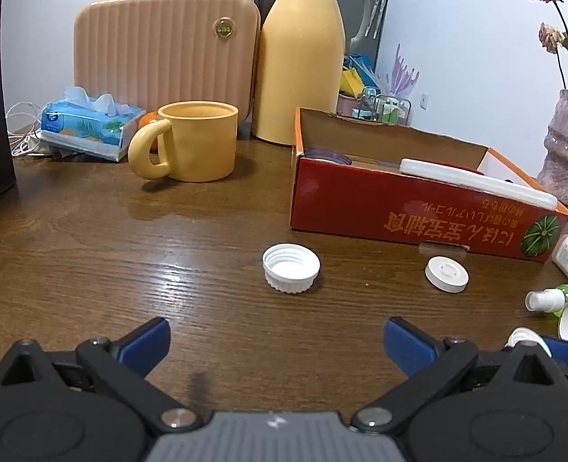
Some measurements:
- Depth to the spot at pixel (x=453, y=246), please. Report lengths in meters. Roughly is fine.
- 0.32 meters
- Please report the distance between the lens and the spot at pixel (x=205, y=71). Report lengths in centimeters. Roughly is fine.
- 46 centimeters
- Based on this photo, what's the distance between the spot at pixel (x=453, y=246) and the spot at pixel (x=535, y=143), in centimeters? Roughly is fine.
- 93 centimeters
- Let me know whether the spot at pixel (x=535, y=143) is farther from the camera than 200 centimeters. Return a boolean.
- false
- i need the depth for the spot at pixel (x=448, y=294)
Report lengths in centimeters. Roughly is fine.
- 26 centimeters
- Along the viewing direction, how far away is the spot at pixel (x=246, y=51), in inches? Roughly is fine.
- 18 inches
